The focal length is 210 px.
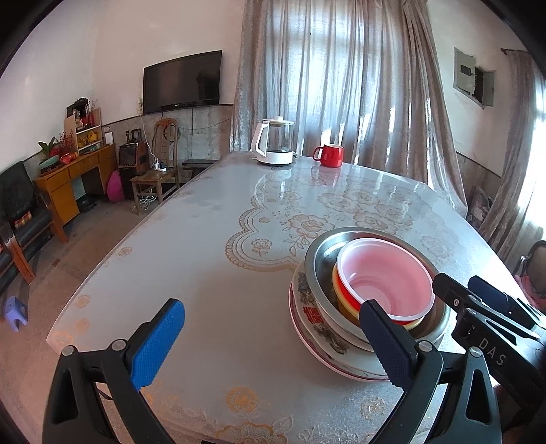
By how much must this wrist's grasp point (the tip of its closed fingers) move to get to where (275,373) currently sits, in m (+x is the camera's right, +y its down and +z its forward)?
(0.005, 0.092, 0.038)

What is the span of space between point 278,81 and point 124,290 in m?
1.926

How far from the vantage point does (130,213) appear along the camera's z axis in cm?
190.4

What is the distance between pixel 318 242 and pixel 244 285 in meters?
0.108

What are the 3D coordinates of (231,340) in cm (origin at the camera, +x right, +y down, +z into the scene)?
(-4.0, 10.5, 19.5)

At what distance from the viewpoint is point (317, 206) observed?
461mm

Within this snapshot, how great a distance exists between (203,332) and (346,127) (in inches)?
76.01

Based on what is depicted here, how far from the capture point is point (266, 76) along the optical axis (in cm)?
145.7

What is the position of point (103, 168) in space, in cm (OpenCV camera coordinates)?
(-211.7, -88.4, 191.3)

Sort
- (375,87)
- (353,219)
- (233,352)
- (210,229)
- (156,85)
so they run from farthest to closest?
(156,85)
(375,87)
(353,219)
(210,229)
(233,352)

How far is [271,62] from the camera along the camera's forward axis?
137.0cm

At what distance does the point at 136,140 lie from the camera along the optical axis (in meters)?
1.915

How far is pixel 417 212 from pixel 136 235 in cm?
69.8

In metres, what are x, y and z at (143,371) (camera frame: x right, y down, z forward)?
(-0.047, 0.049, 0.055)

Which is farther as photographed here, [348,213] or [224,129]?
[224,129]

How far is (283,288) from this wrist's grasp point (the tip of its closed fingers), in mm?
132

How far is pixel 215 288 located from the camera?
0.250m

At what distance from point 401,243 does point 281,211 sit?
25.1 cm

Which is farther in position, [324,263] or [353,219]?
[353,219]

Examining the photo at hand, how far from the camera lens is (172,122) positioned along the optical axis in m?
1.785

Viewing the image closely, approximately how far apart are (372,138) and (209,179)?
5.484 feet

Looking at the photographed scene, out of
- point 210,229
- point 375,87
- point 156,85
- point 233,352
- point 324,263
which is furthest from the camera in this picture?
point 156,85

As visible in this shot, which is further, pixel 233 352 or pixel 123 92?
pixel 123 92

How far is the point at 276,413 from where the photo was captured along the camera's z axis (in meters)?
0.135

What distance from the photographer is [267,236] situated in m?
0.352

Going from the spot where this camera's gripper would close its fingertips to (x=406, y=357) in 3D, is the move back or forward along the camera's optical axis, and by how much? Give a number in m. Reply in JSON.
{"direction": "back", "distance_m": 0.076}

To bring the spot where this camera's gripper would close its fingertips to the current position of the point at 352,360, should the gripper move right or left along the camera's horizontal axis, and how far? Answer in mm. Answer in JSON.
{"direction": "right", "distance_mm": 67}
